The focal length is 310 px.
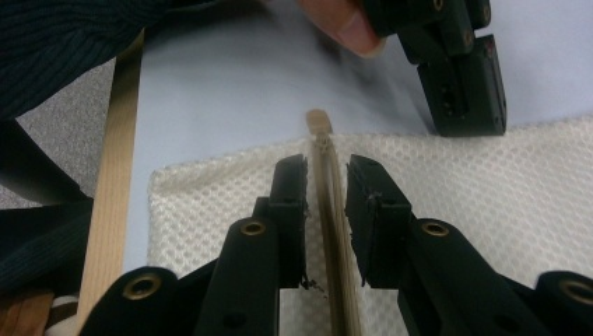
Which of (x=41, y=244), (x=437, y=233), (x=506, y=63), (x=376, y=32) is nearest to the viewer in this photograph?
(x=437, y=233)

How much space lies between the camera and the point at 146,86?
160mm

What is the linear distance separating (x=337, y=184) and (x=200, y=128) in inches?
2.91

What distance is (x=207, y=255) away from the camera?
0.376 ft

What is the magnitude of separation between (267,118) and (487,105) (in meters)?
0.093

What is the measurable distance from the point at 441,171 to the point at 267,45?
0.113 meters

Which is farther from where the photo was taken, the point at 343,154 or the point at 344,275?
the point at 343,154

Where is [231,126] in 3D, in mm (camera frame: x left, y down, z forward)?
(31, -20, 149)

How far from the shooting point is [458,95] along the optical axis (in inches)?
4.59

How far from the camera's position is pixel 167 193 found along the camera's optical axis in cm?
12.0

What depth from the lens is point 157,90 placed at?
0.520 ft

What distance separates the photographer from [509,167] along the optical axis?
0.432ft

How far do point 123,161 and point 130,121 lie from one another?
0.083 ft

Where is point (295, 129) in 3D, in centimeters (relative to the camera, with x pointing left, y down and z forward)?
(0.0, -1.8, 14.7)

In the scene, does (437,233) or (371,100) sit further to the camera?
(371,100)

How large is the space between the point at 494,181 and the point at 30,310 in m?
0.276

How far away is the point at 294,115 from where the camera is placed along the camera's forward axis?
15.1cm

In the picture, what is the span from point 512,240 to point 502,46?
11.1cm

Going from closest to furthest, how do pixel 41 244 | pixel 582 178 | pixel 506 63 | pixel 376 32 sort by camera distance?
pixel 376 32, pixel 582 178, pixel 506 63, pixel 41 244

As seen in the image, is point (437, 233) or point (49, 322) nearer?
point (437, 233)

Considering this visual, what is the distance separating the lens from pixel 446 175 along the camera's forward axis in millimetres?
131

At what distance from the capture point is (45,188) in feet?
0.966

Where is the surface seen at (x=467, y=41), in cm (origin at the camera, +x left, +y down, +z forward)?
(-5.8, -4.2, 10.1)
